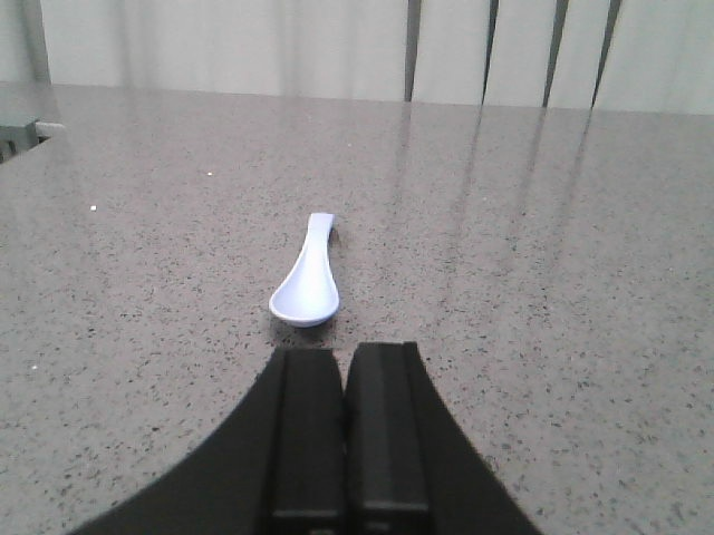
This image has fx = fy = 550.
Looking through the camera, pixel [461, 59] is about 28.2 in away.
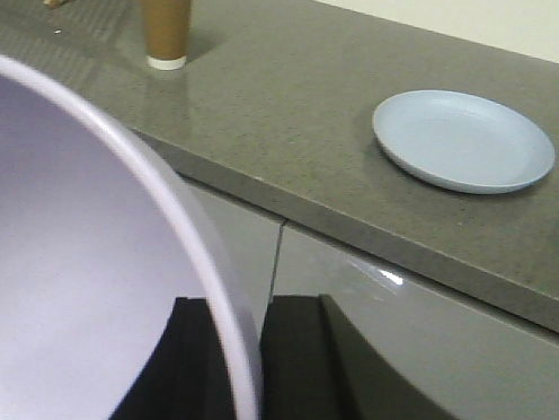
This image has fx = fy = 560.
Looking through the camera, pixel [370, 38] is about 41.0 in away.
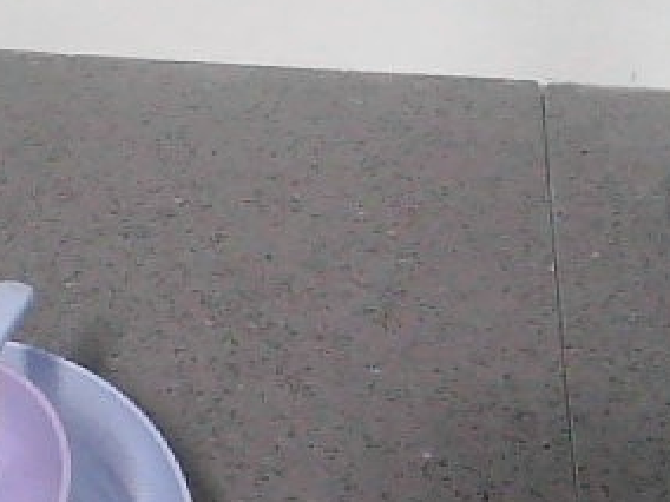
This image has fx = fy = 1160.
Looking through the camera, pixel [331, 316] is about 20.6 in away.
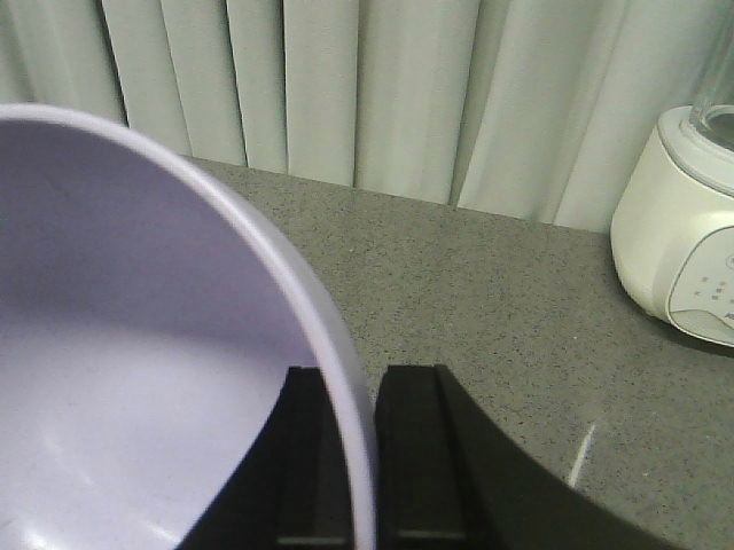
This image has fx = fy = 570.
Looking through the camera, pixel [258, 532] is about 2.7 in away.
